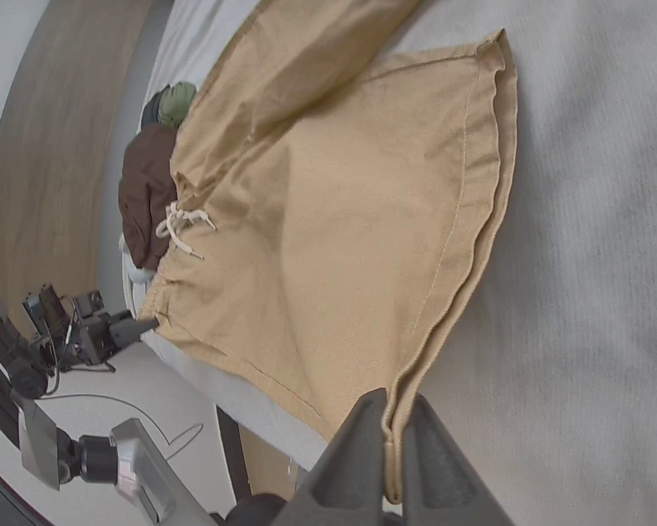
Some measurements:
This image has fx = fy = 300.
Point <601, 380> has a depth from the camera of 111 mm.
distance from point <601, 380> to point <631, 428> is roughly 36 mm
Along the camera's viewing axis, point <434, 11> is 170 mm out.
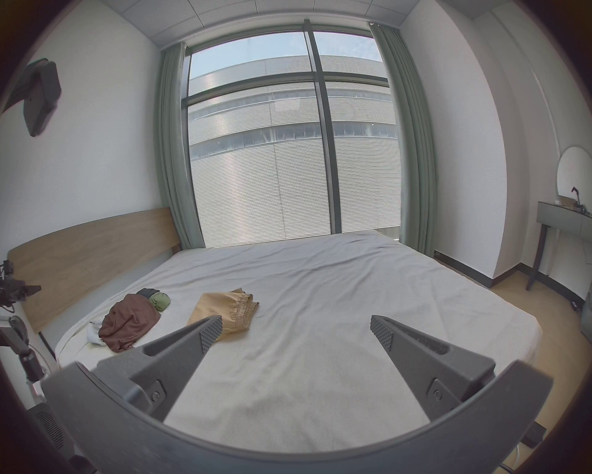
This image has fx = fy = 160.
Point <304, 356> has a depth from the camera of 357 mm.
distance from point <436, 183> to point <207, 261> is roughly 2236 mm
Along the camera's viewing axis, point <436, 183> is 1265 mm out.
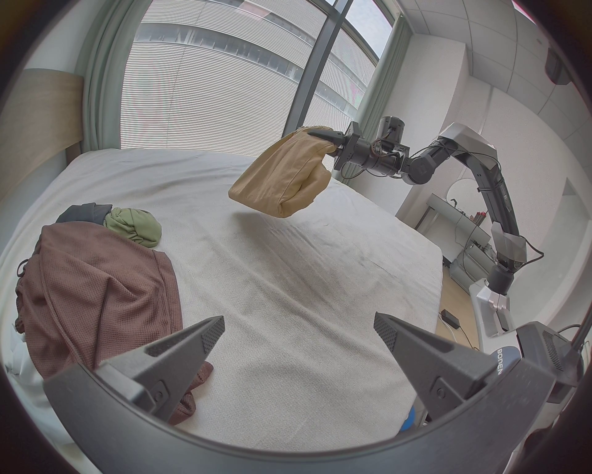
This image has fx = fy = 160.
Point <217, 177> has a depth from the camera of 571 mm.
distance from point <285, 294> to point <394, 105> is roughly 2510 mm
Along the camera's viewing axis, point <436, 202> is 1732 mm out.
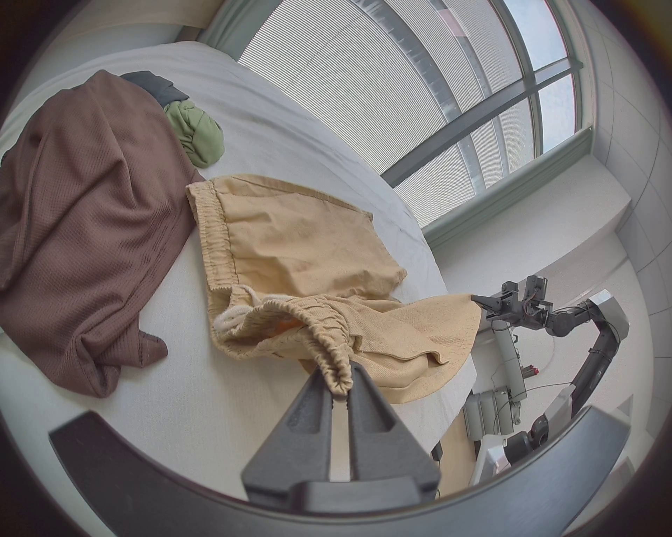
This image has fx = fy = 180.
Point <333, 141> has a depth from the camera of 775 mm.
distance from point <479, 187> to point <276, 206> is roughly 2050 mm
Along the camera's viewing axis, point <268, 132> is 363 mm out.
